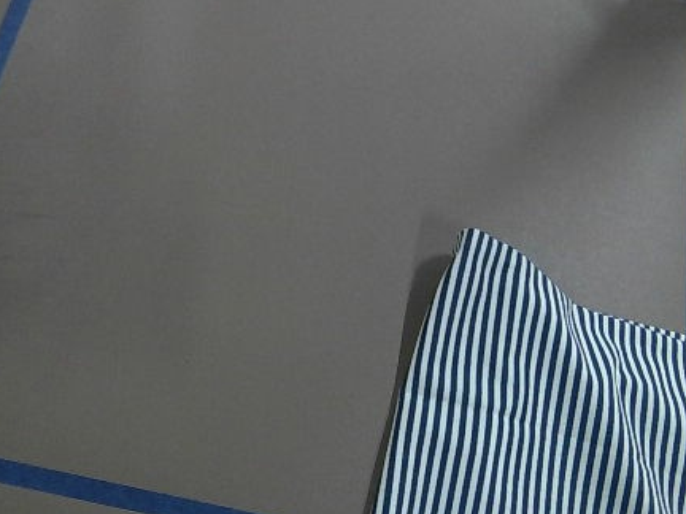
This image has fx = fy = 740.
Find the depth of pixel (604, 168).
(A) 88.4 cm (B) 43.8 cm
(B)

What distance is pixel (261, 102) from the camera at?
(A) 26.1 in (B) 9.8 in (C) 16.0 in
(C)

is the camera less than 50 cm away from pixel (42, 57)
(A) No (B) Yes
(B)

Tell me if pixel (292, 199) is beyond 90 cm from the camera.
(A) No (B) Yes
(A)

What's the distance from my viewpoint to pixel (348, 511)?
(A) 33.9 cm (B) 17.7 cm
(A)

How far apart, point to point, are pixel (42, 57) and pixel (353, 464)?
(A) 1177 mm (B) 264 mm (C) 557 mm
(B)

